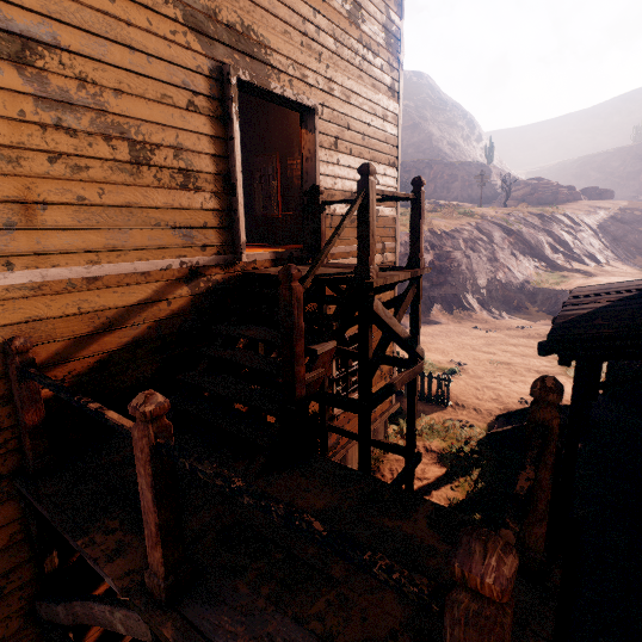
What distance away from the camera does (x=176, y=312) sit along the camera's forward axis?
4.46m

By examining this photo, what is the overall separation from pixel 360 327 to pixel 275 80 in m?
3.70

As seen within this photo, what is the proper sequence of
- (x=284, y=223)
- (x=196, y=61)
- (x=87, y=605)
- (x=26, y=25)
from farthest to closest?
(x=284, y=223) → (x=196, y=61) → (x=26, y=25) → (x=87, y=605)

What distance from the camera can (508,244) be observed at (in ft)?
89.6

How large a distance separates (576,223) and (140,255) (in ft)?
120

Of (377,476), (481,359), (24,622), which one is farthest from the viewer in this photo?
(481,359)

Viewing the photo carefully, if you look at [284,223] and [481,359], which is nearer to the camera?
[284,223]

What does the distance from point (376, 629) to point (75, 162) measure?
13.7ft

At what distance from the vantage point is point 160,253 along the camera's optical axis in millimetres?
4216

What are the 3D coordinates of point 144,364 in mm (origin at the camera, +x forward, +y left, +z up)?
(4236, 1921, -467)

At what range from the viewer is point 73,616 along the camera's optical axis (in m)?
2.89

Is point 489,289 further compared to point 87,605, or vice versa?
point 489,289

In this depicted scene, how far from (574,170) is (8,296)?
92951 millimetres

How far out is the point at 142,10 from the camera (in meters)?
3.72

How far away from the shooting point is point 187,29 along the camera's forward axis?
13.5 ft

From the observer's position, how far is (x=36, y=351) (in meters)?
3.42

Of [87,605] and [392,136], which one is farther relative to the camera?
[392,136]

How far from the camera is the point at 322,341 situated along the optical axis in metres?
3.80

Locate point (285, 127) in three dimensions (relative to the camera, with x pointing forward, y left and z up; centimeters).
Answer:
(995, 92, 514)

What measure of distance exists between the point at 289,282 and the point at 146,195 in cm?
209

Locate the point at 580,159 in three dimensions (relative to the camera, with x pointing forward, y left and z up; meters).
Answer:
(75.42, -52.76, 32.97)

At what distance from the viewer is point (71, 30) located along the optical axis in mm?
3284

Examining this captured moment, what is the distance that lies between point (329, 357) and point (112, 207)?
102 inches
